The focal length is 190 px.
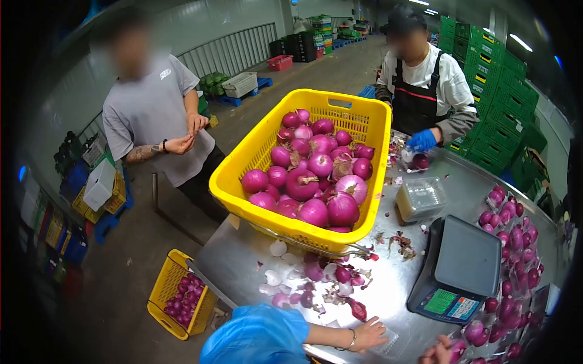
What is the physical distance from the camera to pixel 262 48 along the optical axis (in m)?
5.066

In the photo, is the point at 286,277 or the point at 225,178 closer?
the point at 225,178

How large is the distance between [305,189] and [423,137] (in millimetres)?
536

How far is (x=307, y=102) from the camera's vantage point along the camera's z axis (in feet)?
2.609

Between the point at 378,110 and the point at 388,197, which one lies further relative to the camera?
the point at 388,197

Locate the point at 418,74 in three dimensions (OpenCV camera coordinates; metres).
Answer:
(0.563, -0.493, 0.633)

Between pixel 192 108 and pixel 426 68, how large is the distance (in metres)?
1.118

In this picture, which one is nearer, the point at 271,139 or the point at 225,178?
the point at 225,178

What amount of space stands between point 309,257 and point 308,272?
0.190 feet

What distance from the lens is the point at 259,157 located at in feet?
2.160

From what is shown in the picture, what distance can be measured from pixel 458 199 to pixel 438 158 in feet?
0.820

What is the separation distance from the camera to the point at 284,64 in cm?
453.6

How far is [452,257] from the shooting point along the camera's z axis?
1.326 ft

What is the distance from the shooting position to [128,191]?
1855 millimetres

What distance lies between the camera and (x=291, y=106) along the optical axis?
0.744 meters

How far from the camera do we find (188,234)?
32.48 inches

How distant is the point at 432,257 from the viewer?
1.498 ft

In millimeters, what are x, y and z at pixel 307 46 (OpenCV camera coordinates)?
(283, -4485, 5078)

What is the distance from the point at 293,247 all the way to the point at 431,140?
700 mm

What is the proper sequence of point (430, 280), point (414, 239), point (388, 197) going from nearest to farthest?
point (430, 280), point (414, 239), point (388, 197)

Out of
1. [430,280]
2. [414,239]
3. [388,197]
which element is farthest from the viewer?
[388,197]

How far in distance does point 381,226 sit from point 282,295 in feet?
1.414

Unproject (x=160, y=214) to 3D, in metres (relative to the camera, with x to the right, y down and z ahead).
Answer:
(-0.715, 0.177, 0.759)
